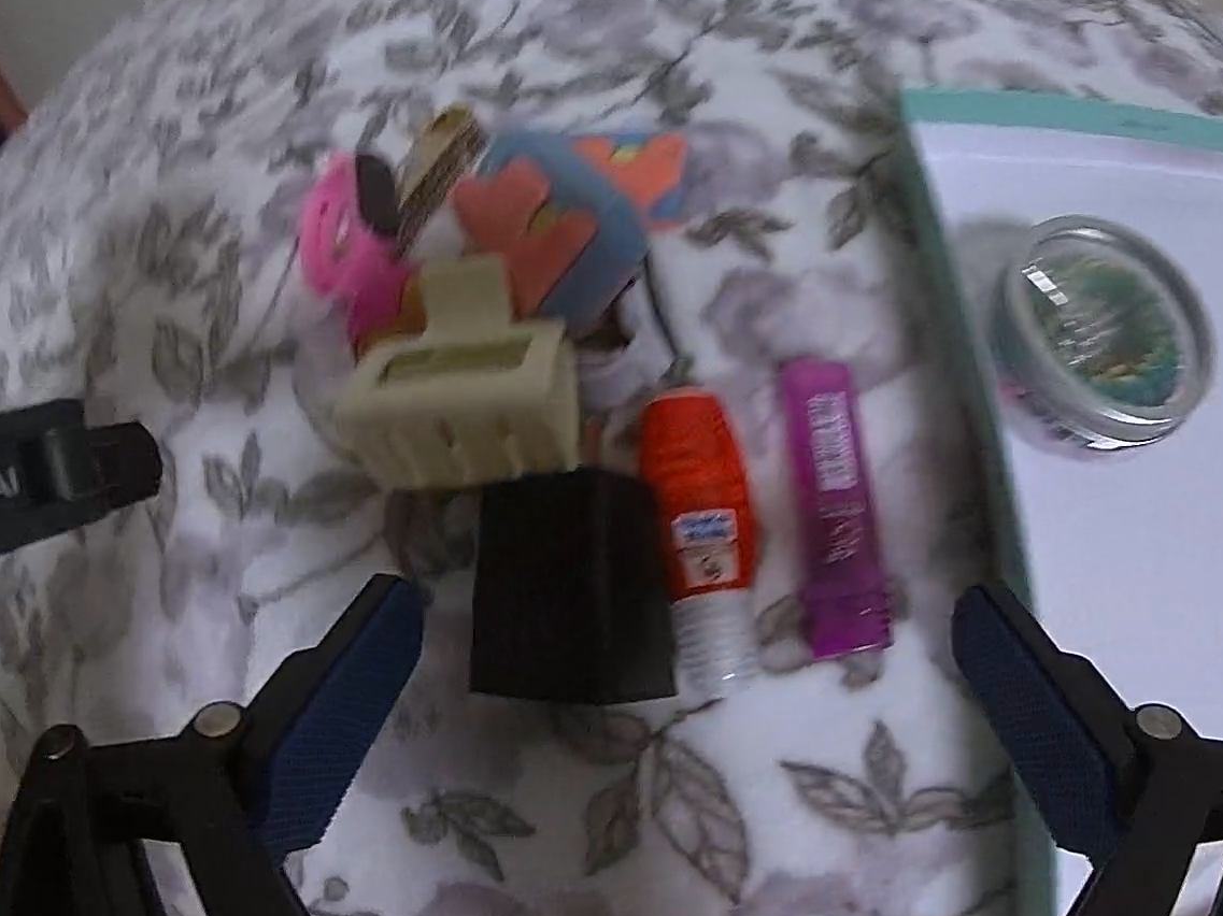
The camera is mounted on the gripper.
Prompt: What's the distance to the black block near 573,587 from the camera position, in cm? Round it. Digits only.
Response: 13

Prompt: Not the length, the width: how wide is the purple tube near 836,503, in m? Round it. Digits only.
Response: 0.02

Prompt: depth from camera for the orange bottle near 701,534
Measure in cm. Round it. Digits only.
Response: 15

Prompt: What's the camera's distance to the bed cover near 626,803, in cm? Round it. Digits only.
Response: 14

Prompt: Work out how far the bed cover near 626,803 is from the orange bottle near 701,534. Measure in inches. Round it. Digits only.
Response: 3

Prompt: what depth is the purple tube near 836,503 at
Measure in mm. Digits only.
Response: 160

